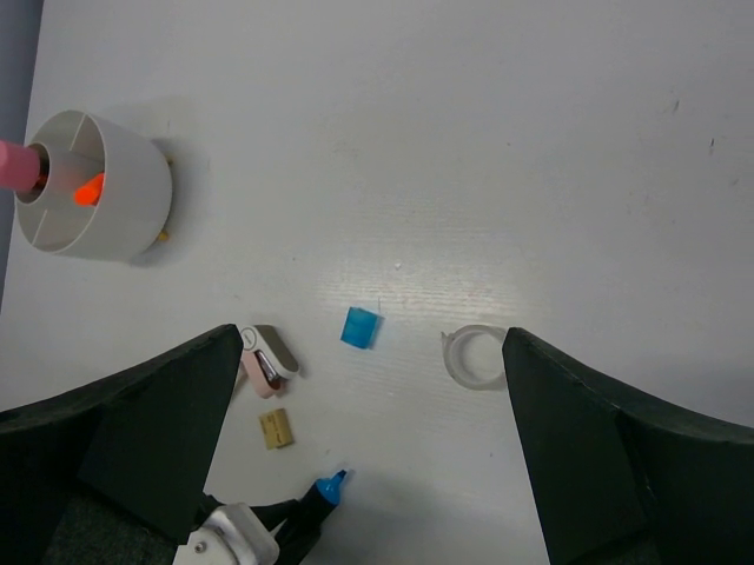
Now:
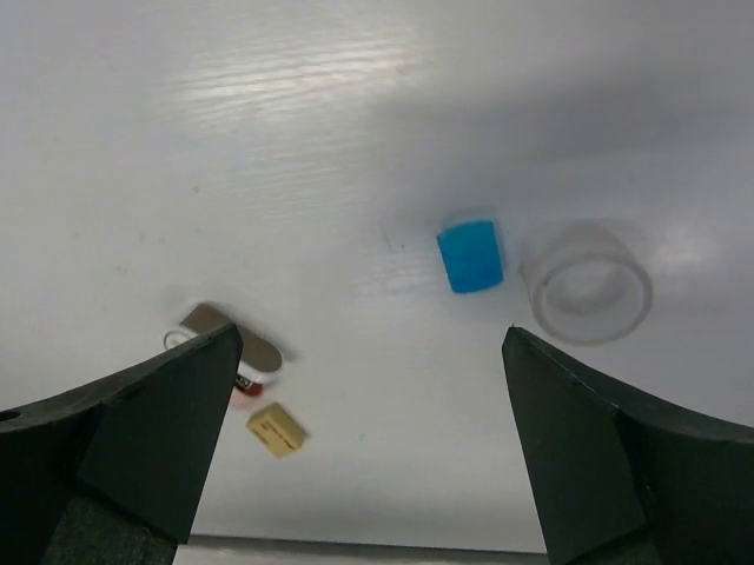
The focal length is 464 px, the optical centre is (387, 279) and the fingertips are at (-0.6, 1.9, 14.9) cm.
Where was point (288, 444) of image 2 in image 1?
[278, 438]
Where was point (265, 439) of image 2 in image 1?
[265, 429]
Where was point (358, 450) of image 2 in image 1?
[323, 461]
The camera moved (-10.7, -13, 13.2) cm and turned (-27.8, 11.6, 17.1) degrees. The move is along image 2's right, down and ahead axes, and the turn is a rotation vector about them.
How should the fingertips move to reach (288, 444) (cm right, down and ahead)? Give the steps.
Same point in image 1: (278, 438)
Lens distortion: small
Without the rotation = (278, 438) rotated by (27.8, -11.6, -17.1) degrees = (202, 251)
Disparity in y = 251 - 444 = -193 px
Pixels from centre = 251 - 279 = -28 px
Depth = (focal length * move down - pixels from centre * move ahead) / disparity = (464 * (-13) - (-28) * 13.2) / (-193) = (-6032 - (-369.6)) / (-193) = -5662.4 / (-193) = 29.3 cm
Right of the camera = (x - centre x) * depth / focal length = (288 - 387) * 29.3 / 464 = -6.3 cm
Down from the camera = (y - centre y) * depth / focal length = (444 - 279) * 29.3 / 464 = 10.4 cm
From the fingertips = (right, down, depth) - fingertips = (-6.3, 10.4, 29.3) - (-0.6, 1.9, 14.9) = (-5.7, 8.5, 14.4) cm
Is that point where the fingertips would close? no
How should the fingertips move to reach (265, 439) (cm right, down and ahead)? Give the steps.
Same point in image 1: (265, 429)
Lens distortion: small
Without the rotation = (265, 429) rotated by (27.8, -11.6, -17.1) degrees = (185, 247)
Disparity in y = 247 - 439 = -192 px
Pixels from centre = 247 - 279 = -32 px
Depth = (focal length * move down - pixels from centre * move ahead) / disparity = (464 * (-13) - (-32) * 13.2) / (-192) = (-6032 - (-422.4)) / (-192) = -5609.6 / (-192) = 29.2 cm
Right of the camera = (x - centre x) * depth / focal length = (265 - 387) * 29.2 / 464 = -7.7 cm
Down from the camera = (y - centre y) * depth / focal length = (439 - 279) * 29.2 / 464 = 10.1 cm
From the fingertips = (right, down, depth) - fingertips = (-7.7, 10.1, 29.2) - (-0.6, 1.9, 14.9) = (-7.1, 8.2, 14.3) cm
Is that point where the fingertips would close? no
